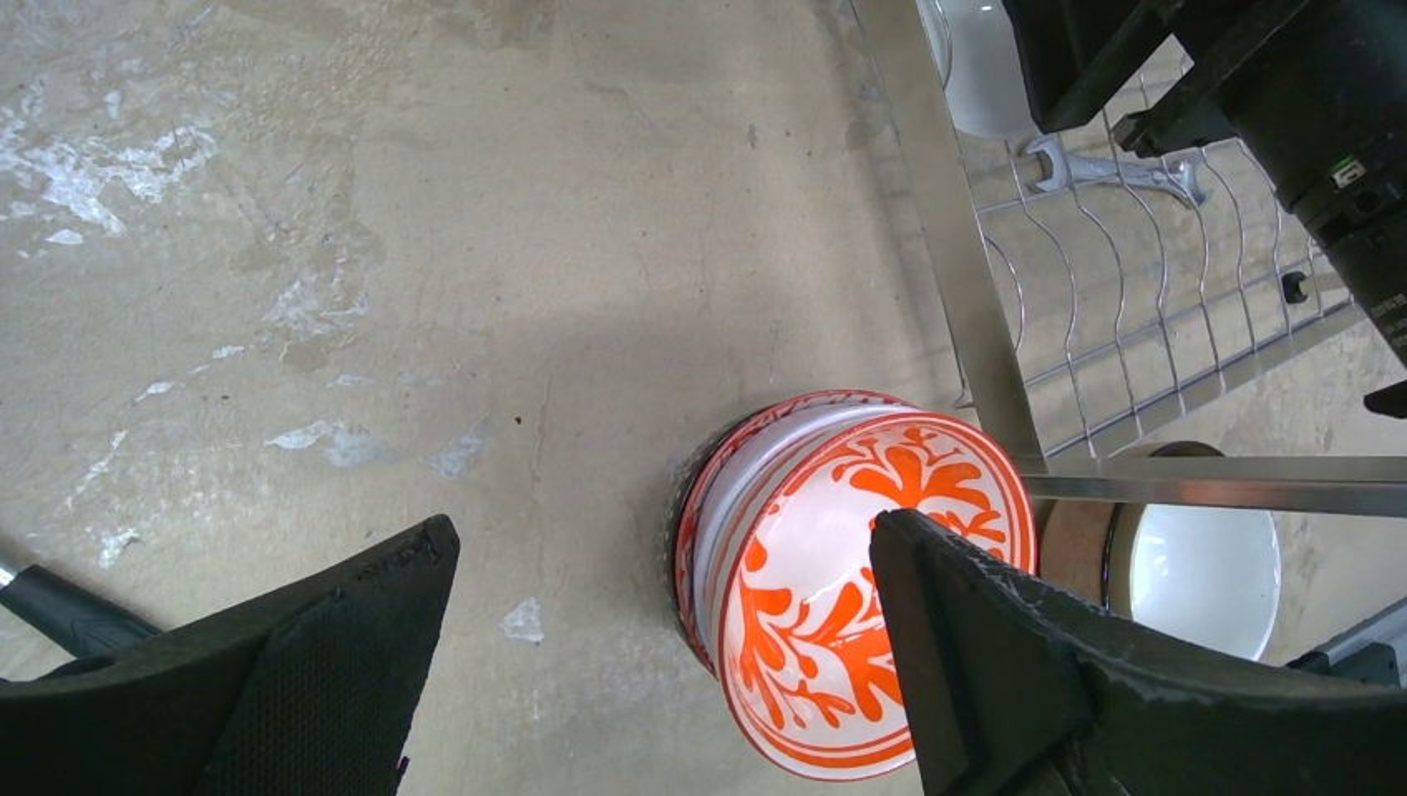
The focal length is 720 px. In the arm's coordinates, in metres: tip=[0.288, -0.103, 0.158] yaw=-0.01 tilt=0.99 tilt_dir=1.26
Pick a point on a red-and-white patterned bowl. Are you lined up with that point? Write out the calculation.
Red-and-white patterned bowl: pixel (813, 616)
Spot straight below the gripper: (538, 499)
Gap right in the image: about 0.084 m
Gap up in the image: about -0.039 m
Image right, in the arm's axes = (cos(yaw), sin(yaw)) = (cos(-0.01), sin(-0.01)) = (1.000, -0.010)
Image up, in the arm's axes = (-sin(yaw), cos(yaw)) = (0.010, 1.000)
Move = gap right * image right + gap up * image up = 0.084 * (1.000, -0.010) + (-0.039) * (0.010, 1.000) = (0.084, -0.040) m
Goal = tip + move = (0.288, -0.103) + (0.084, -0.040) = (0.372, -0.143) m
Distance to move = sqrt(0.084^2 + (-0.040)^2) = 0.093 m
Lined up (within 0.02 m)? 0.093 >= 0.02, so no
